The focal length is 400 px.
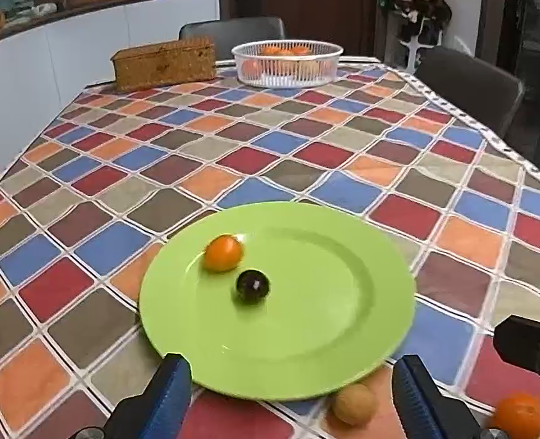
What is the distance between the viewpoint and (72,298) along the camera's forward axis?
12.89 inches

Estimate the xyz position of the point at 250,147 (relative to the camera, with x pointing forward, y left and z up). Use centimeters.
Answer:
(57.3, 2.9, 10.6)

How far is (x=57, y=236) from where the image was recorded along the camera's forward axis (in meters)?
0.411

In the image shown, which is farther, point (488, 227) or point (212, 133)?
point (212, 133)

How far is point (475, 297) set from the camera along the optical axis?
1.016 feet

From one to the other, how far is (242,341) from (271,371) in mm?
40

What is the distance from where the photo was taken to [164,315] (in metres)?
0.286

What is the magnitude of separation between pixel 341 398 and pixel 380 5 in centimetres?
236.3

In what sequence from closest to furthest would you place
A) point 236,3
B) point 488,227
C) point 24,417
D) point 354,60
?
1. point 24,417
2. point 488,227
3. point 354,60
4. point 236,3

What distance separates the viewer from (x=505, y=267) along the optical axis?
1.115 feet

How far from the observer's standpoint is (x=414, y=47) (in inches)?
77.22

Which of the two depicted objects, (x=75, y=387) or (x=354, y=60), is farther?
(x=354, y=60)

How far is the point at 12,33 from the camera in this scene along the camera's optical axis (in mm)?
1307

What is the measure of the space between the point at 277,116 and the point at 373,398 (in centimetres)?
54.9

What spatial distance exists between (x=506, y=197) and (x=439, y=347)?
290 mm

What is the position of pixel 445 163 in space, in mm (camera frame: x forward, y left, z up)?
(527, -251, 86)

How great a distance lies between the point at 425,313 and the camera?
0.297 m

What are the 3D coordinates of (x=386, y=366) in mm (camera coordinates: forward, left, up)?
(258, -83, -104)

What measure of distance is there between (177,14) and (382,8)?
117.2 cm

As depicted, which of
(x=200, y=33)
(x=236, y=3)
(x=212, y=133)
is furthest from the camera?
(x=236, y=3)

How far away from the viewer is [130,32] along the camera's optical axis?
5.711 feet

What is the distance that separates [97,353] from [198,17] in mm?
1883
